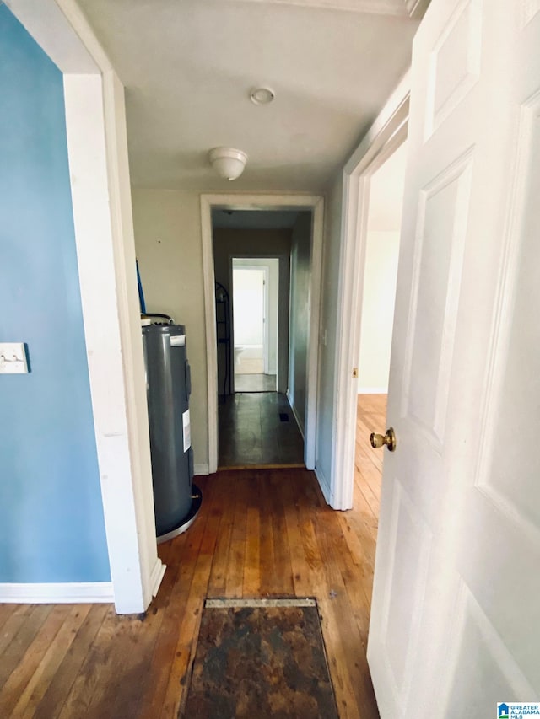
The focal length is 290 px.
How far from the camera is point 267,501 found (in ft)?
6.76

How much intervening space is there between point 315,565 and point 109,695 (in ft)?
3.15

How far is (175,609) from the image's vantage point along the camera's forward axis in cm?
132

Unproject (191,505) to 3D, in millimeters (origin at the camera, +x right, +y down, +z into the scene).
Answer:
(-524, 980, 1964)

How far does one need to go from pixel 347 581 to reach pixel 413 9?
2.16 meters

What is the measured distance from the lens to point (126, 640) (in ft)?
3.91

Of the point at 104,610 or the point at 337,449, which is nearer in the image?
the point at 104,610

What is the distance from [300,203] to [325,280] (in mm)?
571

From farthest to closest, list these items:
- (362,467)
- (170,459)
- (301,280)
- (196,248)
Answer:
(301,280), (362,467), (196,248), (170,459)

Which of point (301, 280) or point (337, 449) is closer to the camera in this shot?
point (337, 449)

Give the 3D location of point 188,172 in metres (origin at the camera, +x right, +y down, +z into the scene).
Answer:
(-0.50, -1.15, 1.79)

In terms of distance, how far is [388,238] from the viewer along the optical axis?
415 centimetres

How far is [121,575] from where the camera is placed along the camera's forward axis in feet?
4.09

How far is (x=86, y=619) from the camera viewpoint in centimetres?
127

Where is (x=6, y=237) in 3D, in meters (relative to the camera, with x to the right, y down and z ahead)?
(-0.97, -0.45, 1.08)

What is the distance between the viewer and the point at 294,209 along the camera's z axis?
86.5 inches

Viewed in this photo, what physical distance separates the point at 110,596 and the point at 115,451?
0.76m

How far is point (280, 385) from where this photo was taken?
184 inches

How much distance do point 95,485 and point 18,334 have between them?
685 mm

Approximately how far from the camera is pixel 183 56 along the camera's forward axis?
96 centimetres

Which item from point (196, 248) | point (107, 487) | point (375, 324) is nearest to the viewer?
point (107, 487)

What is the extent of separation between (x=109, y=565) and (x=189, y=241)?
1.94 m

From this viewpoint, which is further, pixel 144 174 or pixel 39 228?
pixel 144 174
